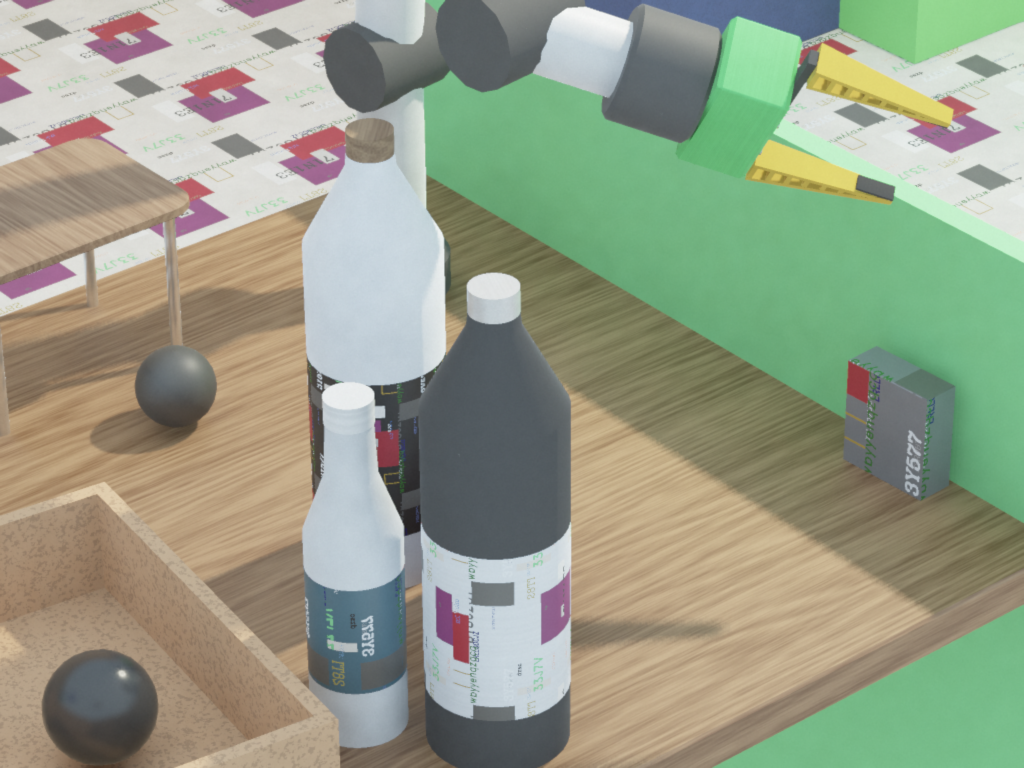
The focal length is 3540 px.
Operator: how far the bottle at (496, 542) from the ball at (175, 386)
Report lengths in meters.
Robot: roughly 0.46 meters
Operator: The point at (236, 717) — depth (meters)?
Robot: Close to 2.15 meters.
Operator: what depth is the bottle at (496, 542) at
Report lengths in meters.
Robot: 2.03 meters, roughly.
Operator: Distance between the box at (899, 422) and the point at (236, 717) please
Report lengths in meters.
Robot: My estimate is 0.50 meters.
Operator: What's the distance to the point at (516, 28) from the camera position (meters)?
Robot: I'd estimate 2.12 meters.
Operator: How far back from the lens is the ball at (175, 386) (meters)?
Robot: Maybe 2.42 meters.
